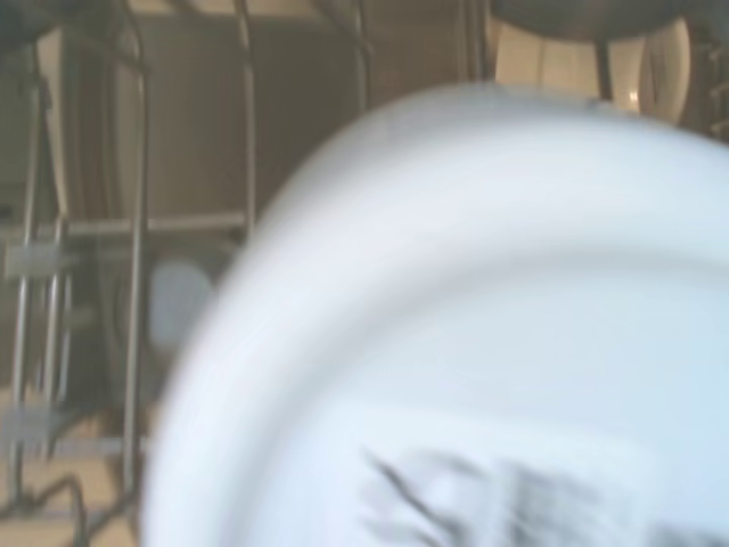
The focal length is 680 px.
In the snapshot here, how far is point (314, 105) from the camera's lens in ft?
0.649

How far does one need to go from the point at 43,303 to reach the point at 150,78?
7.0 cm

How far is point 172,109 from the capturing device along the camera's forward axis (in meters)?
0.198

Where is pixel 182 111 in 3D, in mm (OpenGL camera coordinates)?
(-55, 48, -198)

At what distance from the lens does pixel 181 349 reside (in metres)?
0.191

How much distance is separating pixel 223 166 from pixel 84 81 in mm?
46

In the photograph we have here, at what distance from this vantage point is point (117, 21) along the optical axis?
19.2cm

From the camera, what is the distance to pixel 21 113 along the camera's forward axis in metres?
0.197

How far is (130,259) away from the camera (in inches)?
7.78

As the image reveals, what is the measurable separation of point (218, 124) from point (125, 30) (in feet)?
0.116

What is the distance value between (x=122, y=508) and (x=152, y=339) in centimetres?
4.5

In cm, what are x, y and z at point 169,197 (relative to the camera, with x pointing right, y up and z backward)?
(-5.9, 2.3, -19.7)

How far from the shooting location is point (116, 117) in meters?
0.198

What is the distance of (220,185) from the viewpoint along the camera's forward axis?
19.8 centimetres
